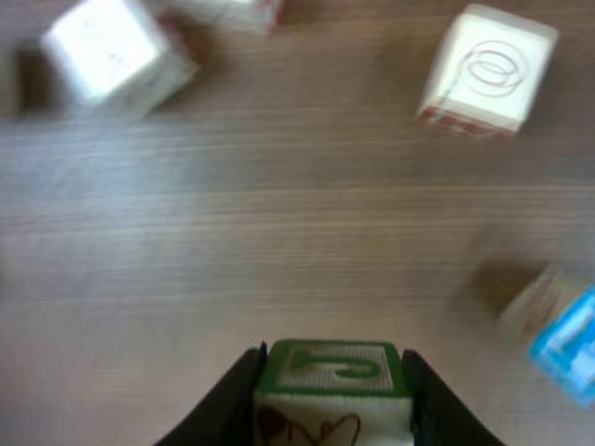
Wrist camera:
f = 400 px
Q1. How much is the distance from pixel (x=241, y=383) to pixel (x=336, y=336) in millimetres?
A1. about 99mm

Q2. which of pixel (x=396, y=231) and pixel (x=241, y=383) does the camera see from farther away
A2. pixel (x=396, y=231)

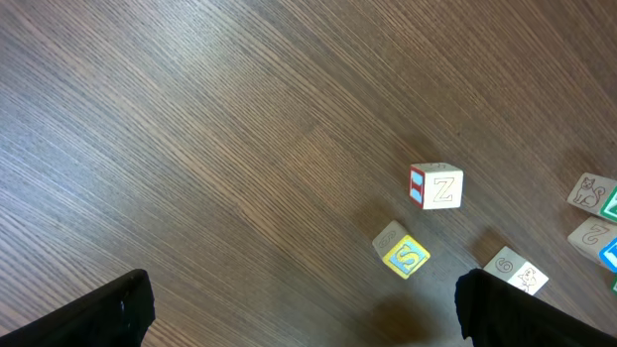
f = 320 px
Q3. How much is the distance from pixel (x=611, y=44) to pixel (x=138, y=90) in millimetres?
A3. about 376mm

